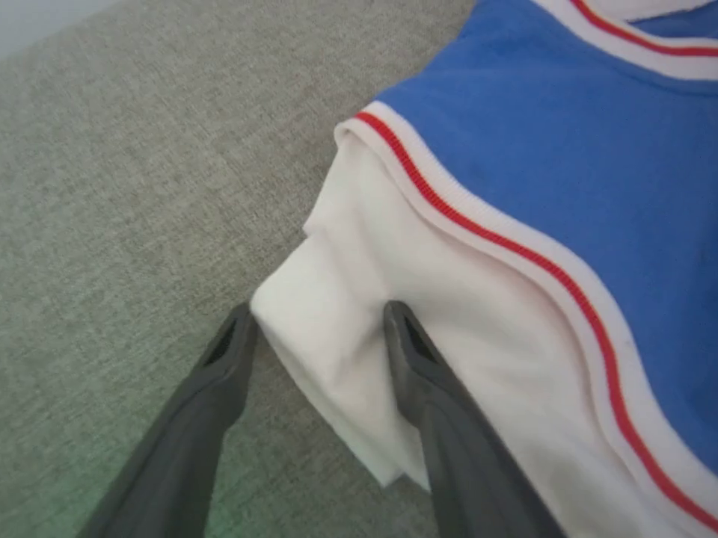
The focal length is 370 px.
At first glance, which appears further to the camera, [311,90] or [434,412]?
[311,90]

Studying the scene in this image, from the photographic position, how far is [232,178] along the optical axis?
0.11 m

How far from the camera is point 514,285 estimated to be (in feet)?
0.34

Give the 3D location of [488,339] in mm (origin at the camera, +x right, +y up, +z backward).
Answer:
(35, -19, -103)

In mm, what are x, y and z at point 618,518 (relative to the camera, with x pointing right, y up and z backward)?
(61, -58, -89)

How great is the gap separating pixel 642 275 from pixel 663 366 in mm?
25

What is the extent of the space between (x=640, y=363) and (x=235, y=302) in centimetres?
10.7

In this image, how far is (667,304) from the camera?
0.349 ft

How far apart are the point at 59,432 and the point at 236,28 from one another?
0.483ft

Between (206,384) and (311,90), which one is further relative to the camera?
(311,90)

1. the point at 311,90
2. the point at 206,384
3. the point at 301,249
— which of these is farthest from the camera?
the point at 311,90

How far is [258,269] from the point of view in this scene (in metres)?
0.10

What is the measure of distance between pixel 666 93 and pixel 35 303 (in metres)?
0.21

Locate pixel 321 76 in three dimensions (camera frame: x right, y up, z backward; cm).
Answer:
(-1.3, 6.9, -13.0)

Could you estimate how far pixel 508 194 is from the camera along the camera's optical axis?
4.33 inches

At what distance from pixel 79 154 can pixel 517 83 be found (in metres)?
0.15

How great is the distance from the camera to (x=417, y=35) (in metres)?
0.14

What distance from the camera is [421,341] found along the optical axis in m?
0.09

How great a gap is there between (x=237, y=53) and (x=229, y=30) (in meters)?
0.01

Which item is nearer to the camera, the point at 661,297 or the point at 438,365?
the point at 438,365

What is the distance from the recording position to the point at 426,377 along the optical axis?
80 millimetres

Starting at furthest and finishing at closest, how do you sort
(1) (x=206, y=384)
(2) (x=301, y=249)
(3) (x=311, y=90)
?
(3) (x=311, y=90), (2) (x=301, y=249), (1) (x=206, y=384)

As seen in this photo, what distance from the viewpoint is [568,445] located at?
9.4 centimetres
